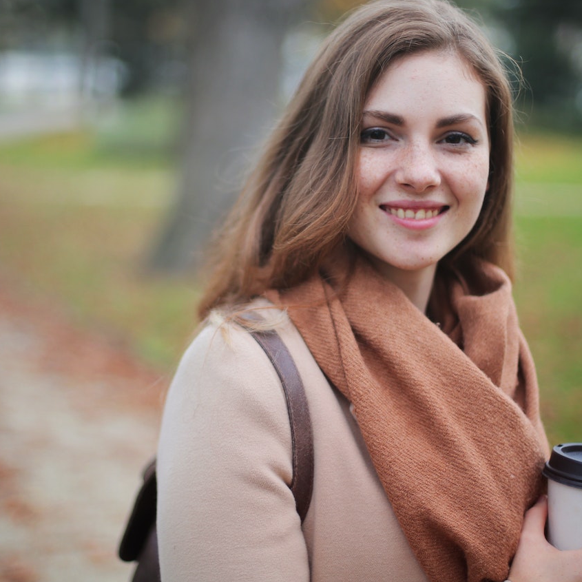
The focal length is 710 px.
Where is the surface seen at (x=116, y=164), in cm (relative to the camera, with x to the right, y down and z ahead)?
(-512, -371, 2070)

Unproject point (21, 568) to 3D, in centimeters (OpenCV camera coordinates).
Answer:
(-134, 138, 351)

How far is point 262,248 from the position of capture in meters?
2.11

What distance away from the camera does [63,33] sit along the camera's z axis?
189 ft

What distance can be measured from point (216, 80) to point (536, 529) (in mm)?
7928

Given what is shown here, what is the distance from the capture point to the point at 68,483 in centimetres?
432

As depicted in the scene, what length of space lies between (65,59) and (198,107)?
59660mm

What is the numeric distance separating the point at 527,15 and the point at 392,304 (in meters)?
29.2

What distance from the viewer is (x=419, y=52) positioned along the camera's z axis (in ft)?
6.09

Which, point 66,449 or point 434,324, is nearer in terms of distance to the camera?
point 434,324

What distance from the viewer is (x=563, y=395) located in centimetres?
553

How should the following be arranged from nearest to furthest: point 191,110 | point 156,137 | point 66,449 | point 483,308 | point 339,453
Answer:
point 339,453 < point 483,308 < point 66,449 < point 191,110 < point 156,137

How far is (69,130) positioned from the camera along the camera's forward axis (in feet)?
96.8

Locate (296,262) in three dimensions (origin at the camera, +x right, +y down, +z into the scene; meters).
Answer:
(0.02, -0.08, 1.95)

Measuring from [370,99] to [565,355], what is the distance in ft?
16.6

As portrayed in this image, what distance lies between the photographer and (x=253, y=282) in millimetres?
2031

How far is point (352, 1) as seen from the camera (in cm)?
2317

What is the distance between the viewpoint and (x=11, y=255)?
10427 mm

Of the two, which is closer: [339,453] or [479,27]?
[339,453]

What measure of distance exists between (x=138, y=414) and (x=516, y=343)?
12.7 feet

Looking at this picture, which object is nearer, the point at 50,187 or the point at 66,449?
the point at 66,449

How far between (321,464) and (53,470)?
3.28 metres

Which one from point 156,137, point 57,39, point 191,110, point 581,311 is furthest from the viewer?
point 57,39
